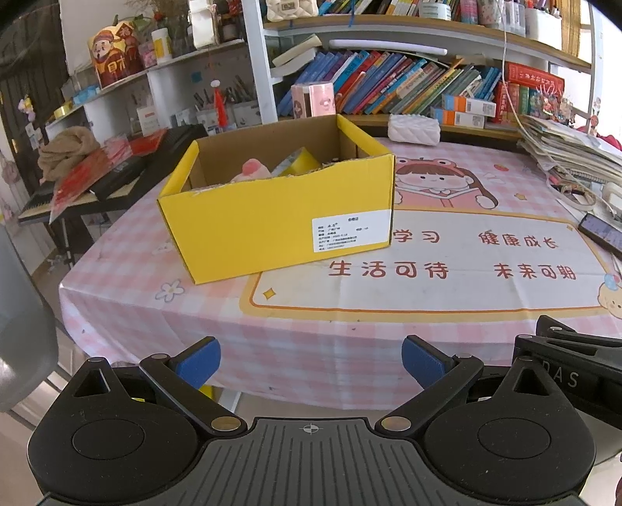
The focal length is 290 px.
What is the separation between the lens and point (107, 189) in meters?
0.565

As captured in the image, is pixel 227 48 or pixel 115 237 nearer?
pixel 115 237

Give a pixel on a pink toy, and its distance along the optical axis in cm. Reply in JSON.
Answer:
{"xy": [253, 169], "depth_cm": 31.1}

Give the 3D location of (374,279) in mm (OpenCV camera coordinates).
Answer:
(65, 12, 299)

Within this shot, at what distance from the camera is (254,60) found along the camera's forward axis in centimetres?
57.8

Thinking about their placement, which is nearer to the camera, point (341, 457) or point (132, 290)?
point (341, 457)

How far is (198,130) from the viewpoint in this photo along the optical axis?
2.460ft

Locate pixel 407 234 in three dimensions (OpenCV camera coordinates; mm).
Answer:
(119, -43, 352)

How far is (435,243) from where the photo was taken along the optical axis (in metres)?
0.334

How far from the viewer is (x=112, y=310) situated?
330 millimetres

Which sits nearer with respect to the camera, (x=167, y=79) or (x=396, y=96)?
(x=396, y=96)

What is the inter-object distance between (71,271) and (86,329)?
0.377ft

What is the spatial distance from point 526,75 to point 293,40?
2.330 feet

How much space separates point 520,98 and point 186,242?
3.079 ft

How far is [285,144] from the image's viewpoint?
1.407ft

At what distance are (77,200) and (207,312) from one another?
0.699 m

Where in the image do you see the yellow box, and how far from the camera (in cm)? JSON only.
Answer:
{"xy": [280, 218], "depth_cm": 28.3}

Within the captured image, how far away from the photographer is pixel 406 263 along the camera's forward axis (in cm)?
31.3

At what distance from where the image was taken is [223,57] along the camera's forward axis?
80.9 cm
